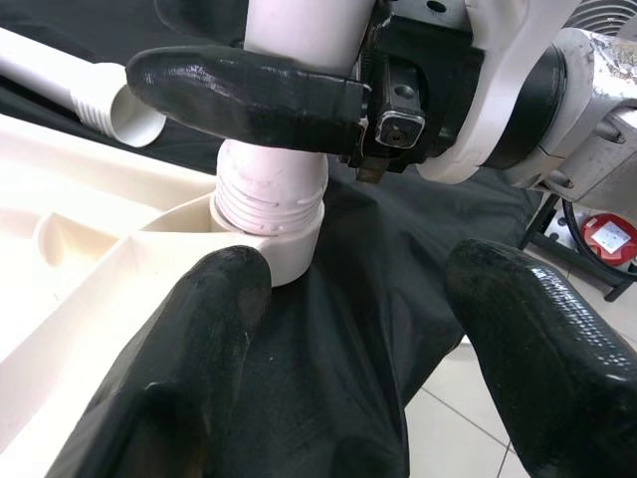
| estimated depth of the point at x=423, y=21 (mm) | 100 |
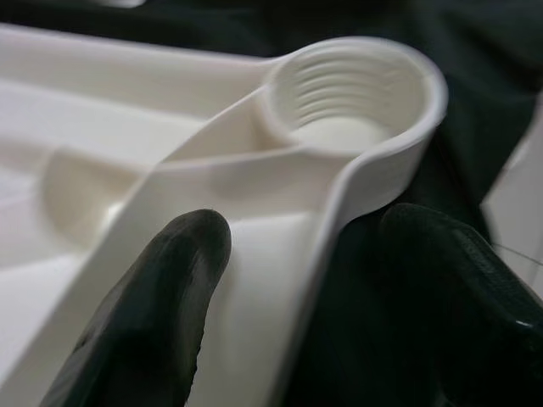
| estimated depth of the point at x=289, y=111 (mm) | 133 |
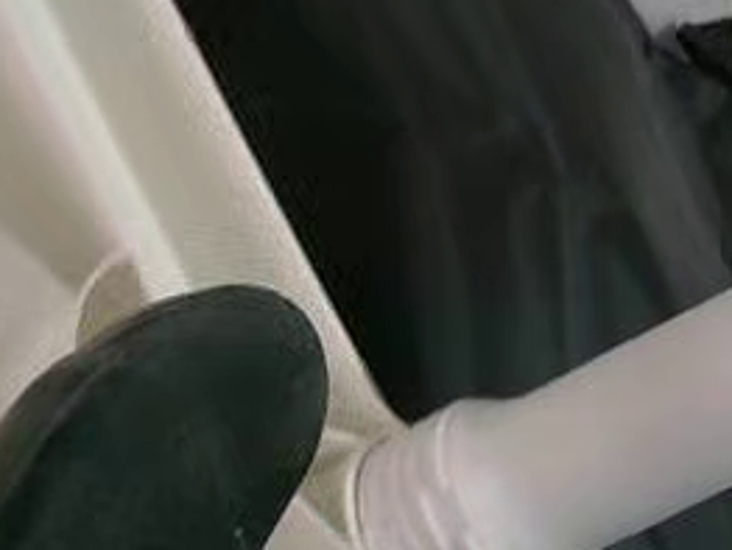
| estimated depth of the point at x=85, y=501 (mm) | 70 |
